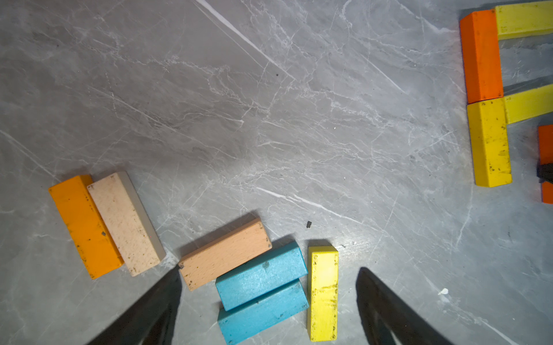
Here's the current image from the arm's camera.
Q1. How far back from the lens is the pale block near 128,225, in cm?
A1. It's about 17.8 cm away.

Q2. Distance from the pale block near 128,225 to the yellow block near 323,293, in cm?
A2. It comes to 20.1 cm.

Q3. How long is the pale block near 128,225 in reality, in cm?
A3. Approximately 8.8 cm.

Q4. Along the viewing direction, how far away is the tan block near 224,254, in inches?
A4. Close to 7.4 in.

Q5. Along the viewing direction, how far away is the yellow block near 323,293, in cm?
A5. Approximately 20.2 cm.

